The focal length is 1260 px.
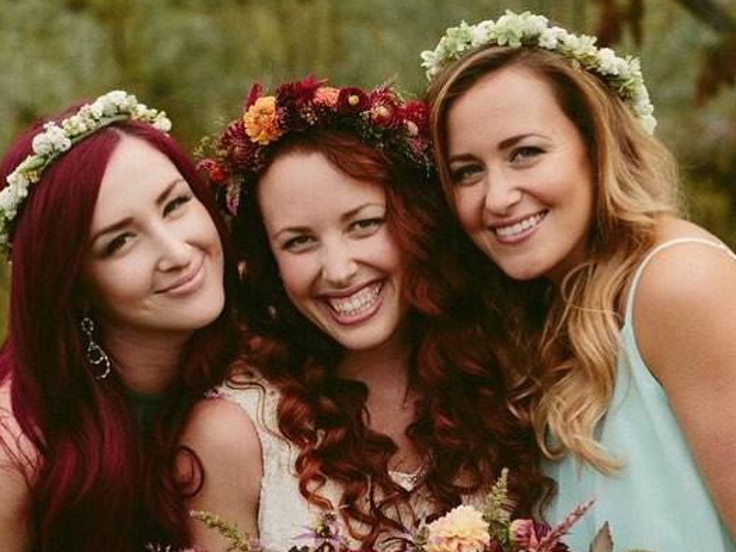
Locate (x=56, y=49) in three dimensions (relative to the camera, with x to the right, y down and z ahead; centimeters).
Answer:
(-146, -106, 593)

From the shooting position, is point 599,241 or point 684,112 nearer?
point 599,241

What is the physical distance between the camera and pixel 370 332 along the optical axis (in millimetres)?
3447

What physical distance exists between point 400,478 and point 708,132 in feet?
11.5

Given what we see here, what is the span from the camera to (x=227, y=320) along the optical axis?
3714mm

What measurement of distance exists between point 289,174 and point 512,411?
0.92 metres

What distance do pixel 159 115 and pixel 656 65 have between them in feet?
9.99

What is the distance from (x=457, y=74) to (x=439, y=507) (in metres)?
1.19

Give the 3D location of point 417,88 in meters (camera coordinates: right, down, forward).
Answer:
(0.22, -0.83, 5.57)

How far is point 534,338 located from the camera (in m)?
3.67

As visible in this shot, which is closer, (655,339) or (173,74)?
(655,339)

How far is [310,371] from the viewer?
364 cm

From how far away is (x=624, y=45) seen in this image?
570 centimetres

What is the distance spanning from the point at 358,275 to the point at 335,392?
428mm

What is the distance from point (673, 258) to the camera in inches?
125

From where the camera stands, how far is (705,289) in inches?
122

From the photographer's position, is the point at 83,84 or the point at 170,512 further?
the point at 83,84

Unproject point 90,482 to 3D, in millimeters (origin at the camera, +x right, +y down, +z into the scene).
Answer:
(-739, 550, 3360)

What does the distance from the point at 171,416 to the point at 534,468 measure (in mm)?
1036

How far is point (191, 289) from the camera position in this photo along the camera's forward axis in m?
3.44

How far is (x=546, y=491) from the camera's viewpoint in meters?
3.49
